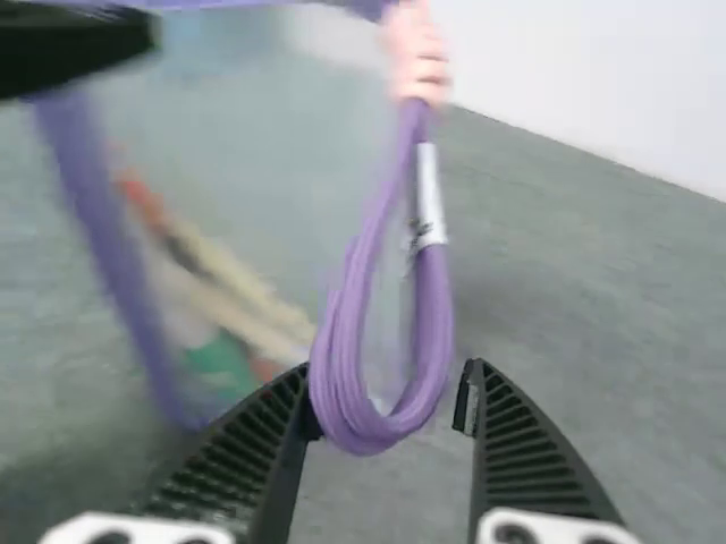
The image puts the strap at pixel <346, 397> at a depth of 4.0 inches.
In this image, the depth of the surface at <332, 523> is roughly 9.6 inches.
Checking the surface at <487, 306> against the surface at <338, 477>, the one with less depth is the surface at <338, 477>.
